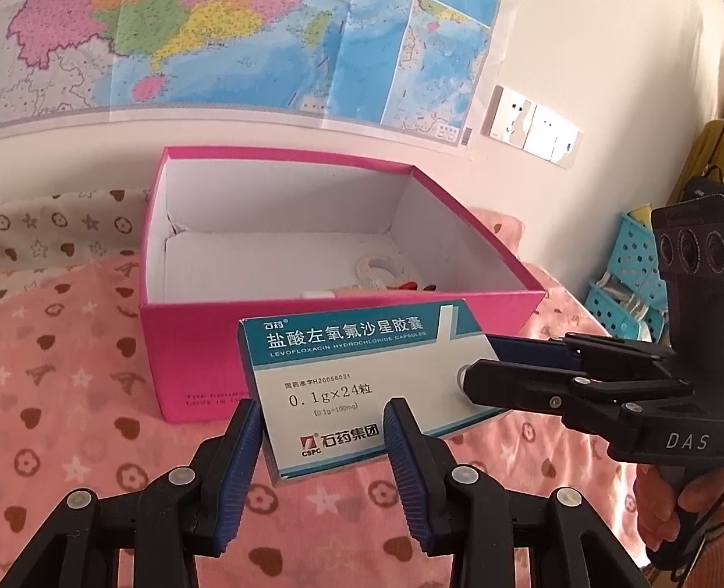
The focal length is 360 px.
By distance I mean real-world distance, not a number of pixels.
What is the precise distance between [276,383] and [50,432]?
18.4 centimetres

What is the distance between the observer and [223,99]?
322 mm

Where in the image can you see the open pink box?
[341,301]

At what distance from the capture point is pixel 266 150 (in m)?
0.343

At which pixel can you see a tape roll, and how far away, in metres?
[379,268], 0.412 metres

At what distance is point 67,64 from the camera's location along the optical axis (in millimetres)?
213

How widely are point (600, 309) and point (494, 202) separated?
1.795 ft

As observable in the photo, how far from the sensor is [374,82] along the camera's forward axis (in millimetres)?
374

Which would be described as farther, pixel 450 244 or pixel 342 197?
pixel 342 197

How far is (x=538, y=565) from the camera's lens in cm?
5.8

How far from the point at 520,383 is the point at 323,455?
0.077 meters

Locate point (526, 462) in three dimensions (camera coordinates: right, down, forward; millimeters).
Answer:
(142, 137, 253)

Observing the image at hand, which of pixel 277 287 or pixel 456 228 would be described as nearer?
pixel 277 287

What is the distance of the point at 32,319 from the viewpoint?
0.214 meters

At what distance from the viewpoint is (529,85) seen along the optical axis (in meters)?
0.449

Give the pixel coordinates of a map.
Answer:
(207, 11)

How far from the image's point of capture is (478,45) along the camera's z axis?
0.382 meters

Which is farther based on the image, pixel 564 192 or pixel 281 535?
pixel 564 192

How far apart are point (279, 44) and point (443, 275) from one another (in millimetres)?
311

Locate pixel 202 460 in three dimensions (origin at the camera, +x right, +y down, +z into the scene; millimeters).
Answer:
(-41, 43, 80)
